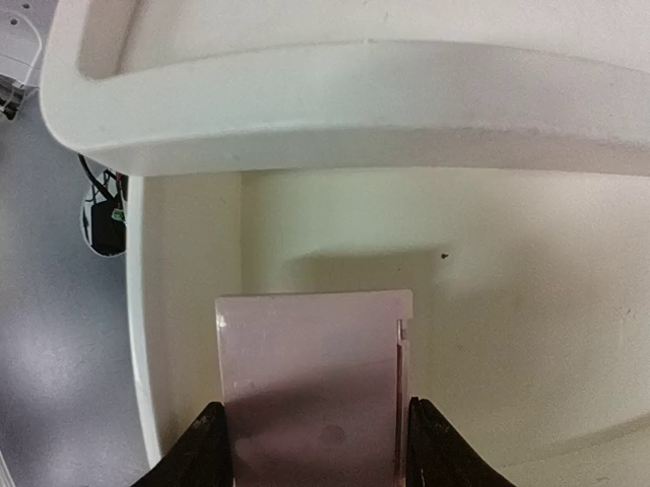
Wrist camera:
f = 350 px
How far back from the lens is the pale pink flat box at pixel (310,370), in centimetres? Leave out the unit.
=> 8.7
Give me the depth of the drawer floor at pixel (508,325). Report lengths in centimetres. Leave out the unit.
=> 12.0
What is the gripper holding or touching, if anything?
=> The gripper is holding a pale pink, flat, rectangular object between its black fingers.
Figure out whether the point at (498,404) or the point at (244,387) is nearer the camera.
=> point at (244,387)
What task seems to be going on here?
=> Putting an item in or taking it out of a drawer
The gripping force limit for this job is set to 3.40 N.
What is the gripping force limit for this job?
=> 3.40 N
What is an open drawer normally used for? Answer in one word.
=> Storage
